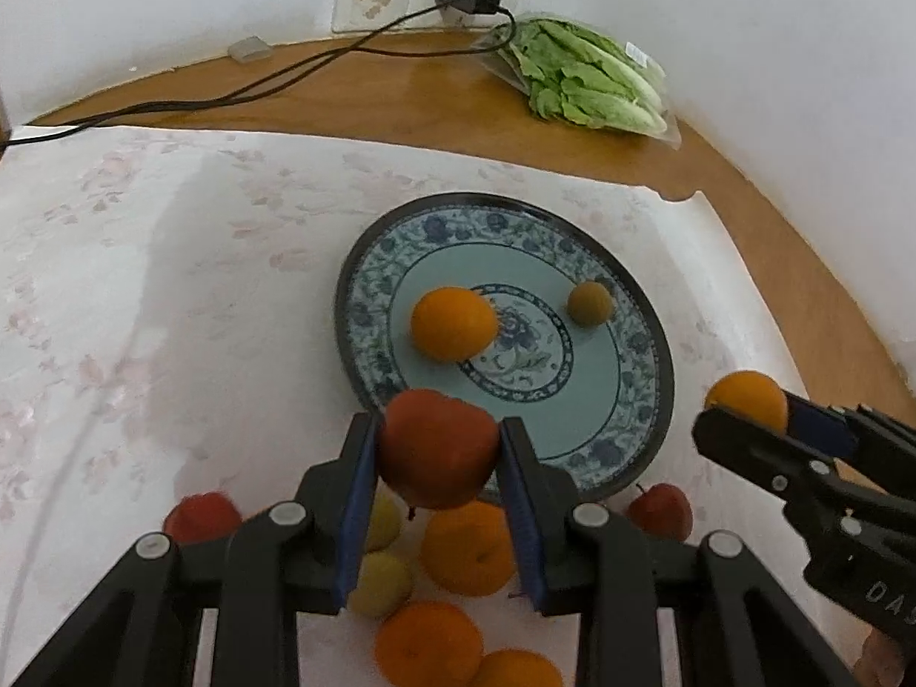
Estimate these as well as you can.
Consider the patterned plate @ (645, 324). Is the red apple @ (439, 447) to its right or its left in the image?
Left.

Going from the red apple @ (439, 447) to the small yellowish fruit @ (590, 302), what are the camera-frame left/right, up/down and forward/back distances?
Right: 81 mm, up: 36 mm, forward: 125 mm.

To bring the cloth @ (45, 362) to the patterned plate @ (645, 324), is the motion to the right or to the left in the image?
Right.

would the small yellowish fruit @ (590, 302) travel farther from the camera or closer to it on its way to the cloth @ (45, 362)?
Closer.

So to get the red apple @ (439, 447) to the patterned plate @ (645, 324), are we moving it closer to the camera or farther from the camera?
Farther.

